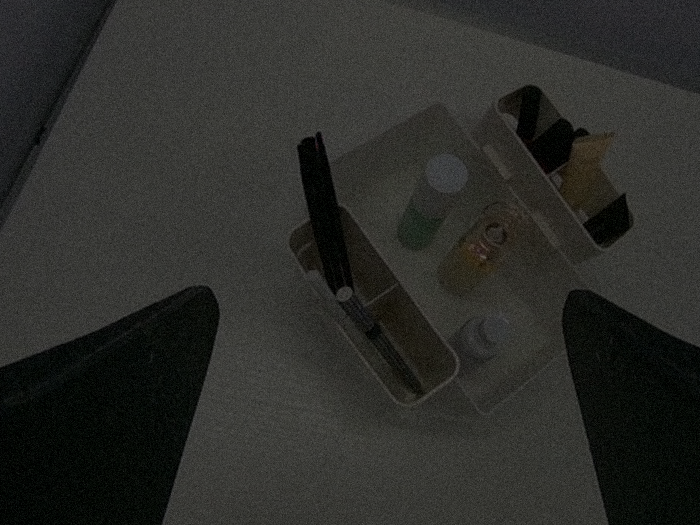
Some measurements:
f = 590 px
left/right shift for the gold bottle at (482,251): right: 53 millimeters
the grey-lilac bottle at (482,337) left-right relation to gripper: right
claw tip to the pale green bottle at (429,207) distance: 273 millimeters
